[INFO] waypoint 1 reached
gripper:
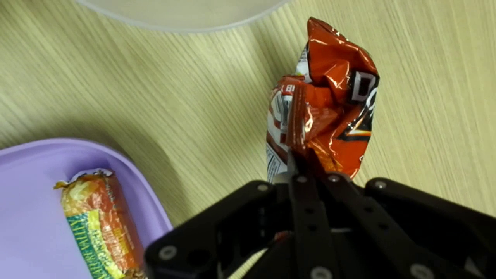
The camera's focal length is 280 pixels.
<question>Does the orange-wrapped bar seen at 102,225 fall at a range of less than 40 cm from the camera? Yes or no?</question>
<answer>yes</answer>
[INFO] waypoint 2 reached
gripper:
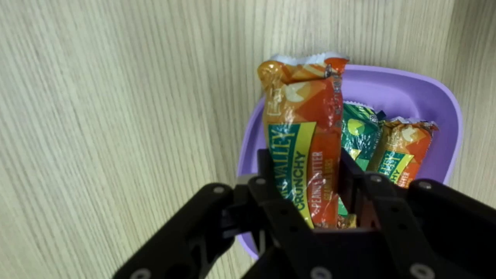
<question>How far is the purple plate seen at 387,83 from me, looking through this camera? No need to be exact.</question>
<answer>23 cm</answer>
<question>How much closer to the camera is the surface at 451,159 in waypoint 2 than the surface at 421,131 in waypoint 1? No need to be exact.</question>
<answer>9 cm</answer>
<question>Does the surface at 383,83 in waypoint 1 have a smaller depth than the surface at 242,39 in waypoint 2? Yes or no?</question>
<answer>no</answer>
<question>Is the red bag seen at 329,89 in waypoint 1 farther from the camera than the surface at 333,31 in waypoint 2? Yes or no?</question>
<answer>no</answer>
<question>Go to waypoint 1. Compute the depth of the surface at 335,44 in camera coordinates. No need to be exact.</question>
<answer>16 cm</answer>
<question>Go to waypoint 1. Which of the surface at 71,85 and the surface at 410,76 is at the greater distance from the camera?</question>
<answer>the surface at 410,76</answer>
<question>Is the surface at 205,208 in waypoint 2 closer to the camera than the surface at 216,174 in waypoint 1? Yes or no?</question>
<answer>yes</answer>
